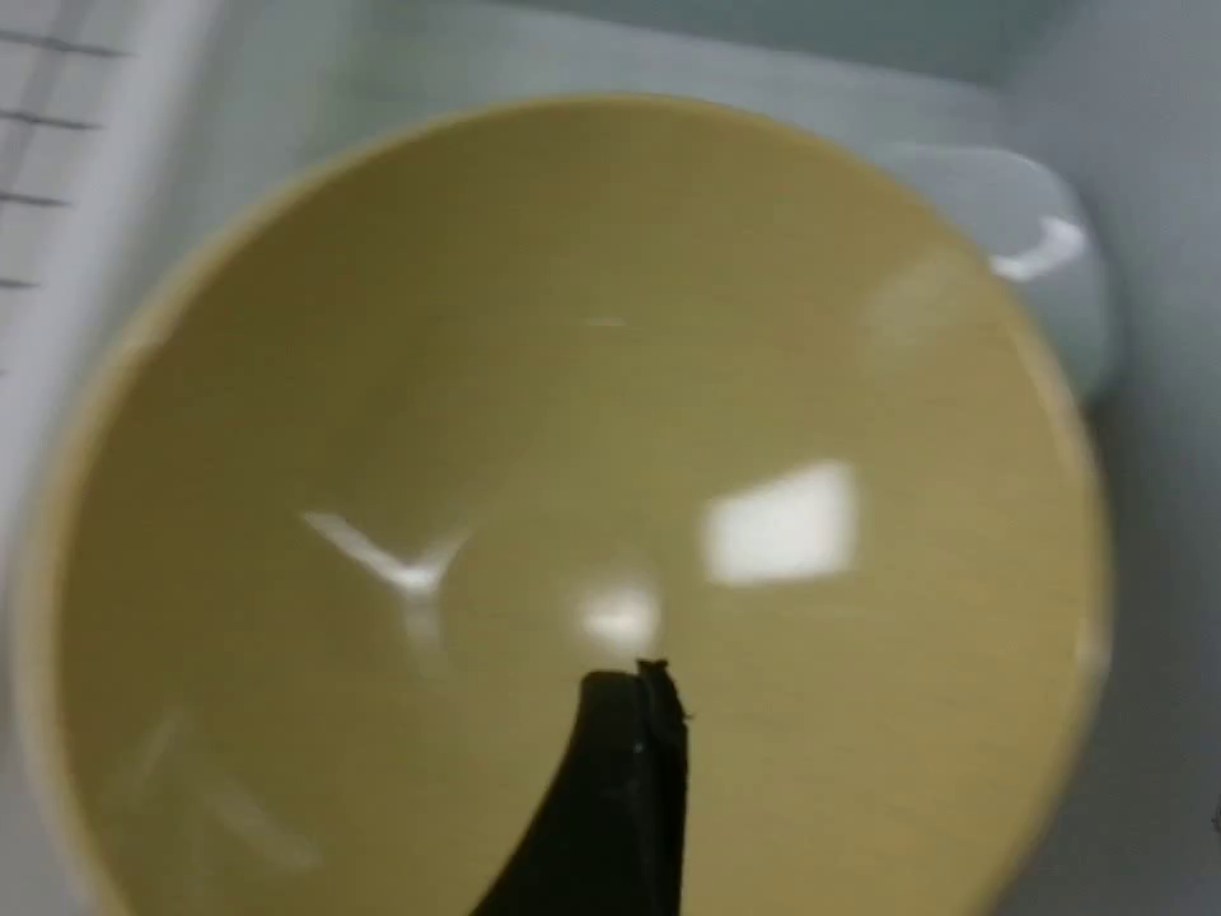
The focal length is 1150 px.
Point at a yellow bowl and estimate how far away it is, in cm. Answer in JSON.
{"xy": [531, 510], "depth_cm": 33.8}
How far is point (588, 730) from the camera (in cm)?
10.2
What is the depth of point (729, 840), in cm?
27.4
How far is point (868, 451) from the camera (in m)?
0.301
